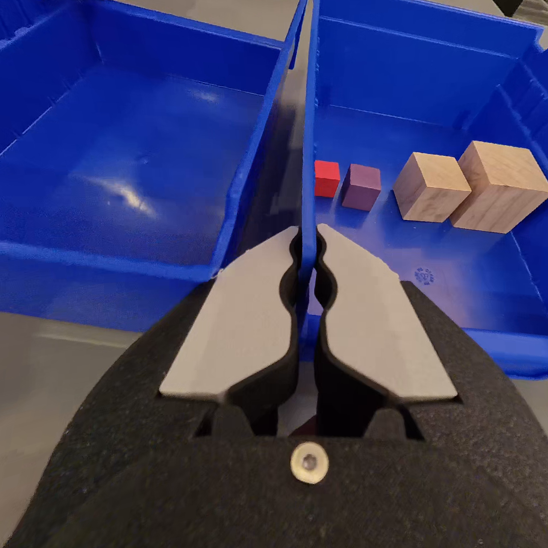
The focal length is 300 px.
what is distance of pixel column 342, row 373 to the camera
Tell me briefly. Roughly 2.7 in from the viewpoint.
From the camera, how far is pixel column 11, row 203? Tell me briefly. I'd estimate 8.7 in.
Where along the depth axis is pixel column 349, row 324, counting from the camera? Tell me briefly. Around 3.1 in.
